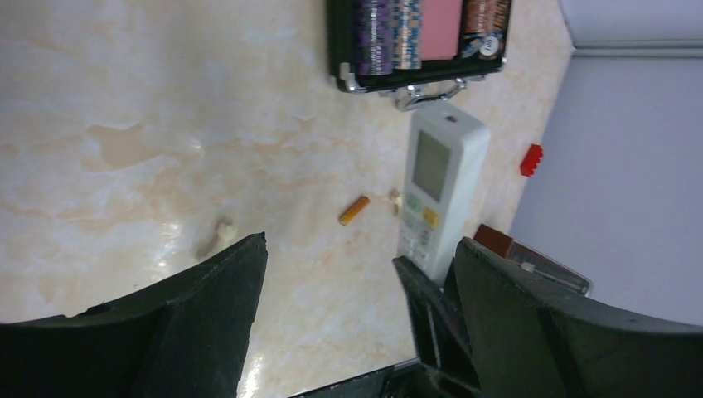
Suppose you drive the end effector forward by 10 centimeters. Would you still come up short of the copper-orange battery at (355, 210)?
yep
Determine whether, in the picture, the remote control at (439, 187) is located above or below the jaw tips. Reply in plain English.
In the picture, the remote control at (439, 187) is above the jaw tips.
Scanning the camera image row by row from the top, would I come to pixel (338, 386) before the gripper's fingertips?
Nope.
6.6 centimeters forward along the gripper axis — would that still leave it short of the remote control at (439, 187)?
nope
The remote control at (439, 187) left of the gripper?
nope
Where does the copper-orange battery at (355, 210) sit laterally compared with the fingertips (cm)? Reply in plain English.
I need to move sideways to line up with the copper-orange battery at (355, 210), and the move is 0.3 centimeters left.
